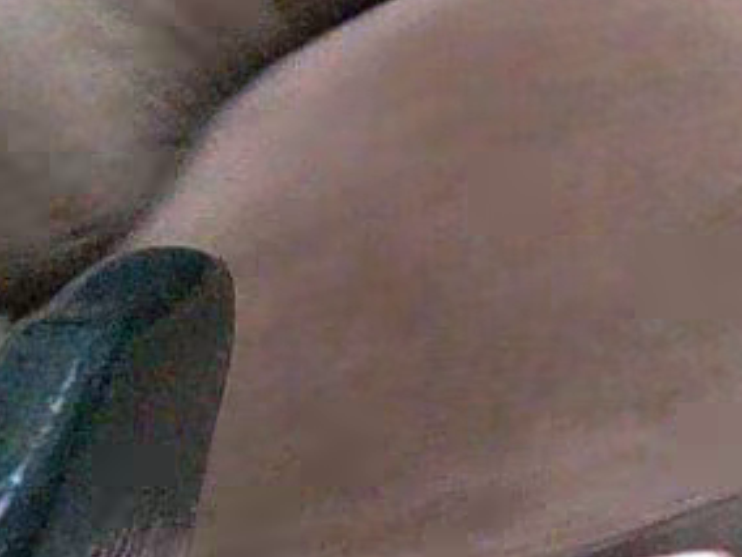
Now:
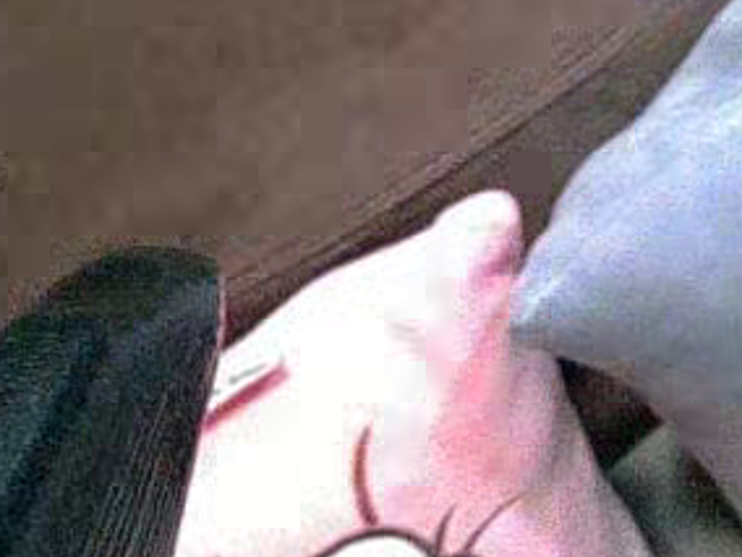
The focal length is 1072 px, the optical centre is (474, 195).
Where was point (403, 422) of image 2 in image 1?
out of view
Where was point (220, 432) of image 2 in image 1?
out of view
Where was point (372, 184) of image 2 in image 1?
[627, 514]
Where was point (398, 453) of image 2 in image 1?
out of view
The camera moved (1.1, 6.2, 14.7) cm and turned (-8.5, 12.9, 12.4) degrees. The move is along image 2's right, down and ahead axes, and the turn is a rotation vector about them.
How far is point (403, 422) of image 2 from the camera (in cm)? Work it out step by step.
Match in image 1: out of view, so can't triangulate
Depth ≈ 27.7 cm
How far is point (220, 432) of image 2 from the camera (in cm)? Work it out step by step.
Match in image 1: out of view, so can't triangulate
Depth ≈ 28.5 cm
